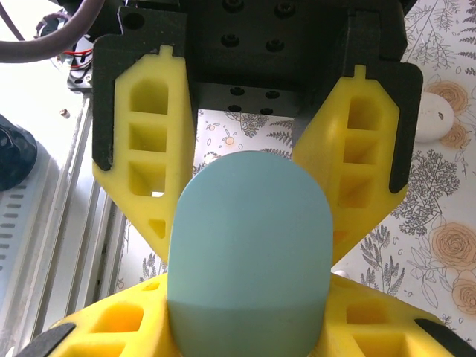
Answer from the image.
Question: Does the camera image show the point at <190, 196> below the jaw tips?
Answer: No.

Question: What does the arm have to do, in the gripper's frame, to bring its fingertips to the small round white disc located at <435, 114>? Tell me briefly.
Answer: Looks like 180mm right, 13mm up and 194mm forward.

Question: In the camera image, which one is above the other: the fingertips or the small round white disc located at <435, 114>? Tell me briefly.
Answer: In the camera image, the small round white disc located at <435, 114> is above the fingertips.

